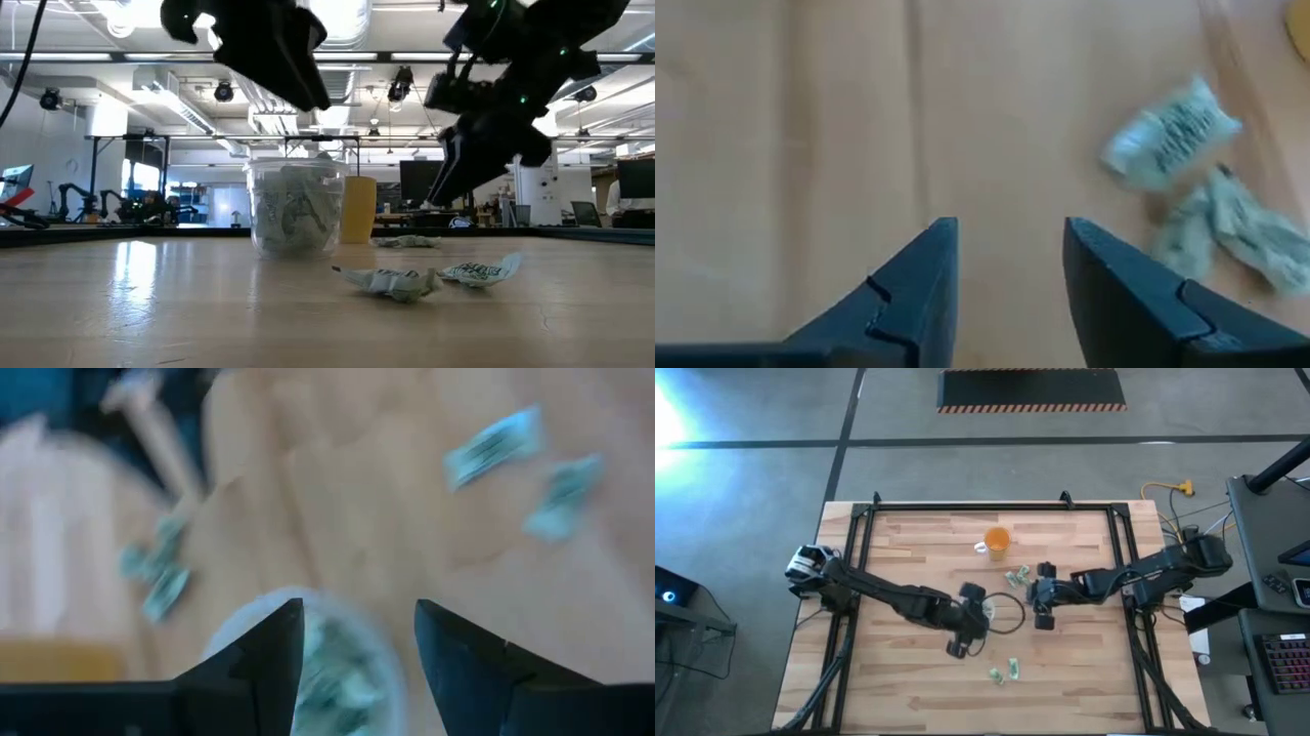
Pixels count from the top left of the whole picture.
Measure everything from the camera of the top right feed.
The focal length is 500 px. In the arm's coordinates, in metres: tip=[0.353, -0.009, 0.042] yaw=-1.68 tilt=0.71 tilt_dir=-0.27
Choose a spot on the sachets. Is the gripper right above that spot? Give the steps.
Sachets: pixel (1240, 231)
Where the gripper would land: (984, 274)
Error right in the image: about 0.088 m
Error up in the image: about 0.015 m
Image right, in the arm's axes = (cos(yaw), sin(yaw)) = (cos(-1.68), sin(-1.68)) = (-0.109, -0.994)
Image up, in the arm's axes = (-sin(yaw), cos(yaw)) = (0.994, -0.109)
Move = error right * image right + error up * image up = 0.088 * (-0.109, -0.994) + 0.015 * (0.994, -0.109) = (0.005, -0.089) m
New position = tip + move = (0.353, -0.009) + (0.005, -0.089) = (0.358, -0.098) m
Length of the move = sqrt(0.005^2 + (-0.089)^2) = 0.089 m
Lined up (within 0.02 m)? 0.089 >= 0.02, so no
